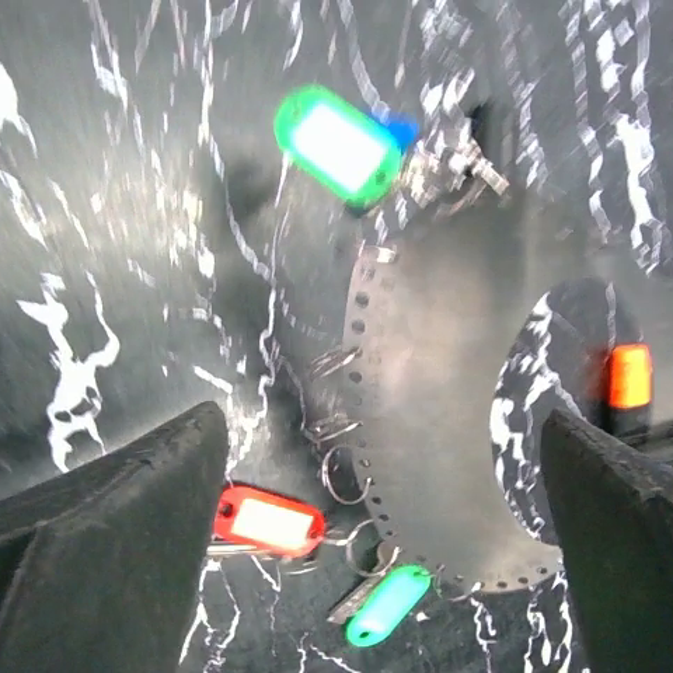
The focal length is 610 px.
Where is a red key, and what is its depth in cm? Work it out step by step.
Position in the image: (268, 519)
Edges: (262, 549), (277, 495)
Apparent span = √((277 - 262)² + (549 - 495)²) = 56 px
Real span ≈ 2.2 cm
Distance from the camera = focal length · real span / apparent span = 610 · 2.2 / 56 = 24.0 cm
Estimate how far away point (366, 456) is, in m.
0.274
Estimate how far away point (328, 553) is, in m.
0.267
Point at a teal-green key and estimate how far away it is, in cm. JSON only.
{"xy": [386, 603], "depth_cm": 27.1}
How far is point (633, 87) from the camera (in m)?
0.350
